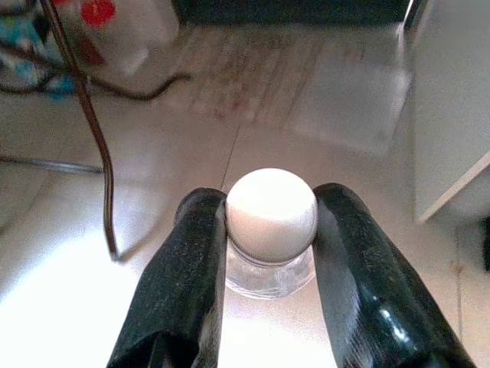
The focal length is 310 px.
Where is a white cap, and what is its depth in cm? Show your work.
Location: (271, 203)
Endpoints: (271, 169), (271, 264)
Size in the image = 264 - 169 = 95 px
Real size ~ 2.8 cm
Depth = focal length * real size / size in the image = 310 * 2.8 / 95 = 9.1 cm
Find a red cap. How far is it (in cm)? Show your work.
Location: (97, 11)
Endpoints: (81, 13), (114, 13)
Size in the image = 114 - 81 = 33 px
Real size ~ 9.8 cm
Depth = focal length * real size / size in the image = 310 * 9.8 / 33 = 92.1 cm
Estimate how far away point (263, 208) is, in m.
0.085
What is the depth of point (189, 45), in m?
1.138
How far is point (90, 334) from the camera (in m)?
0.761
